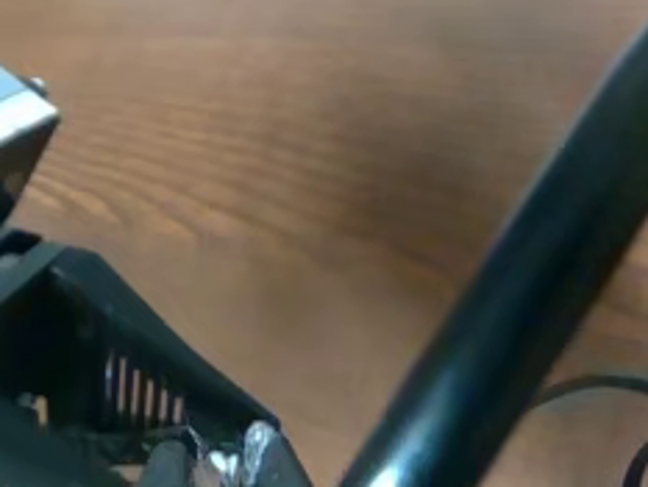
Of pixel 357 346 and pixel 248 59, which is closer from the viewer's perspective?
pixel 357 346

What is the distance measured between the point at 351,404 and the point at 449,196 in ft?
0.364

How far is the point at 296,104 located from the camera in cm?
53.3

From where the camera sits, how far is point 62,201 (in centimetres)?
61.0

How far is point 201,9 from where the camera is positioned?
24.43 inches

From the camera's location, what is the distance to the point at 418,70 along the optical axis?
0.495 m

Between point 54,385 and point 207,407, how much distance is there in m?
0.050

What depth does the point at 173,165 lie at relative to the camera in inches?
22.29

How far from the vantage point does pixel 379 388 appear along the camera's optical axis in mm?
425

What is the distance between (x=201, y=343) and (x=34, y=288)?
248 millimetres

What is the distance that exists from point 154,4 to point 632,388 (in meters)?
0.442

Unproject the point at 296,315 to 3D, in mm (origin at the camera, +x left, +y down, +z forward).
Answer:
(16, 37, 467)

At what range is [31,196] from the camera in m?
0.630

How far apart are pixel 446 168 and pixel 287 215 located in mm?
92

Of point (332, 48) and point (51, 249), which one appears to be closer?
point (51, 249)

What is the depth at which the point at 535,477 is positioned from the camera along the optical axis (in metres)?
0.374

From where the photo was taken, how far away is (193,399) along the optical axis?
25.2 centimetres

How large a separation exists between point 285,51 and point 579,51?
184 millimetres

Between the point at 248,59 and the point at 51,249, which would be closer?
the point at 51,249

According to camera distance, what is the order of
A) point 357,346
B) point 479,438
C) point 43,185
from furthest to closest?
point 43,185
point 357,346
point 479,438

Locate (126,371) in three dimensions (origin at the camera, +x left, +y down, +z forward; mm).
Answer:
(59, 38, 263)

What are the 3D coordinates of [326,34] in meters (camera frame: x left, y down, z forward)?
(0.000, -0.126, 0.543)

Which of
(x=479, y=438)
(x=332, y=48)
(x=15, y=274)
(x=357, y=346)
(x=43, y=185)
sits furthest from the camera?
(x=43, y=185)
